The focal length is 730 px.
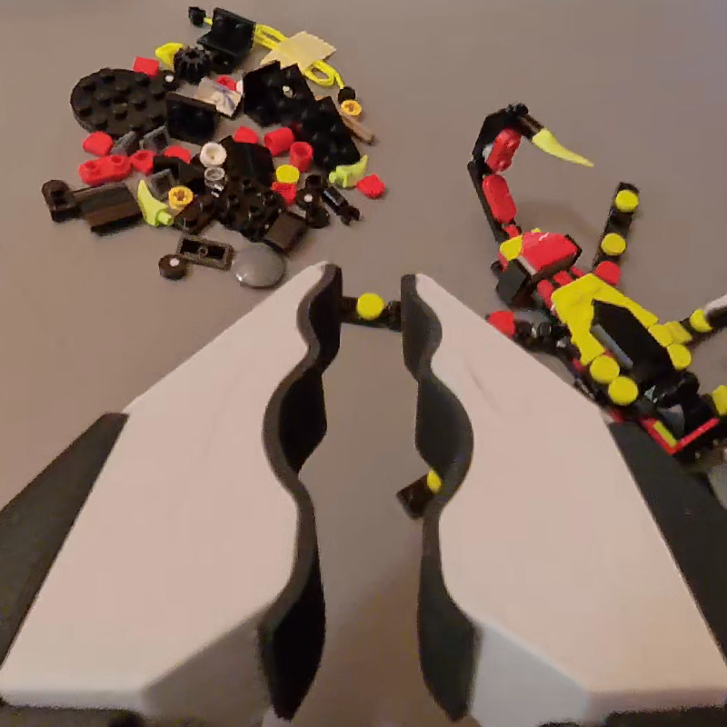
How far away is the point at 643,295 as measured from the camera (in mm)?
253

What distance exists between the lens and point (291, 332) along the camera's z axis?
113mm

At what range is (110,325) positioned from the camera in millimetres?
211

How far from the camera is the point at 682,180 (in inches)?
11.32

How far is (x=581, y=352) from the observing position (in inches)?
8.44

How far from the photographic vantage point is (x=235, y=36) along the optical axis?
0.272 m
